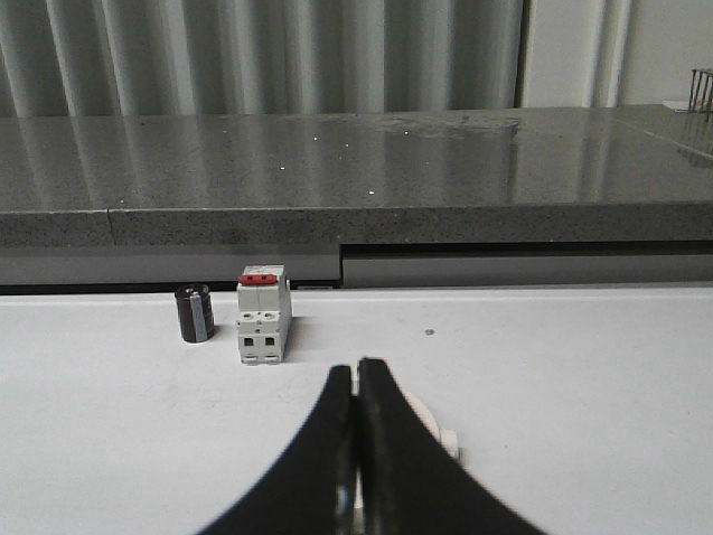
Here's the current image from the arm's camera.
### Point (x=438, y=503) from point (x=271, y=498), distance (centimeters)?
About 2.0 centimetres.

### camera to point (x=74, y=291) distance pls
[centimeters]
About 59.8 centimetres.

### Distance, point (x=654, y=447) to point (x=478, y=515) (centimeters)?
About 36.5 centimetres.

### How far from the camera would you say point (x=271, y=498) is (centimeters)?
About 6.9 centimetres.

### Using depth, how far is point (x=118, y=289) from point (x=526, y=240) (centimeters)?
About 43.1 centimetres.

